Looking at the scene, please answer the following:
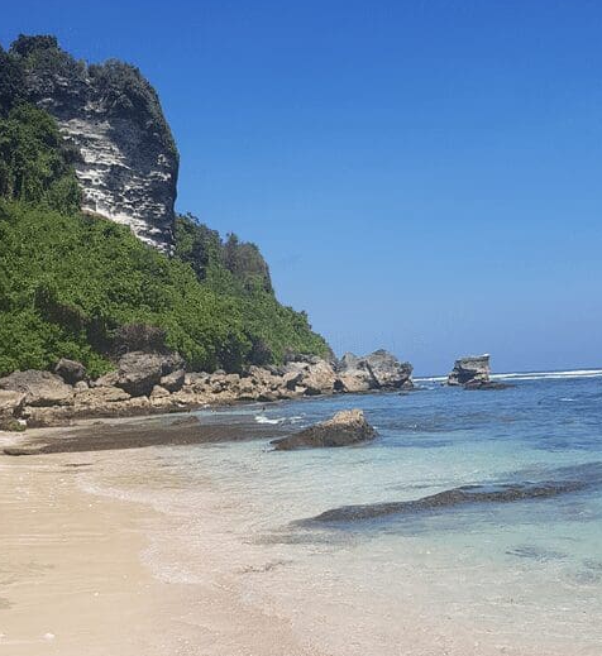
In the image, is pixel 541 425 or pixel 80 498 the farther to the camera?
pixel 541 425

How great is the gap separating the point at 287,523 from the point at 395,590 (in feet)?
12.1

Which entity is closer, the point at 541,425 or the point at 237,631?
the point at 237,631

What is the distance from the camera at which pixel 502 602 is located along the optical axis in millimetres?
6499

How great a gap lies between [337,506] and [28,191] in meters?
61.8

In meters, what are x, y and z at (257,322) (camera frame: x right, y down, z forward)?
(-4.90, -0.54, 78.98)

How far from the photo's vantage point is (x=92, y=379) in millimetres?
44755

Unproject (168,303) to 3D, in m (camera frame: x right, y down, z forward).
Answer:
(-11.13, -2.01, 59.33)

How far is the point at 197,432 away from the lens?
88.7 ft

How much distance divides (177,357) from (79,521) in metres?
40.7

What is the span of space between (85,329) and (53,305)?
291 centimetres

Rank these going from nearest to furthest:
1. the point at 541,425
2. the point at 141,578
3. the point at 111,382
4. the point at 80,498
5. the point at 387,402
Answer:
the point at 141,578
the point at 80,498
the point at 541,425
the point at 111,382
the point at 387,402

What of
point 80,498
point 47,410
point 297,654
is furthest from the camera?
point 47,410

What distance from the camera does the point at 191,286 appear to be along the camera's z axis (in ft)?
231

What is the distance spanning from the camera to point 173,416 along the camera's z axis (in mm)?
37298

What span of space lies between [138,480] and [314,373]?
5450 centimetres

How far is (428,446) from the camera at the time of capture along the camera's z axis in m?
21.7

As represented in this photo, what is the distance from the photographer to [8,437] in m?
25.1

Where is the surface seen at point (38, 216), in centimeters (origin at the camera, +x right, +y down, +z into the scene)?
(-2262, -958, 6013)

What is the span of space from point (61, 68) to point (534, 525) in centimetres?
8040

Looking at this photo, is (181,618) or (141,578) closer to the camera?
(181,618)

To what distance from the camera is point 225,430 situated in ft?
93.0

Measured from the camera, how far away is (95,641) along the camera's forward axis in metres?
5.18
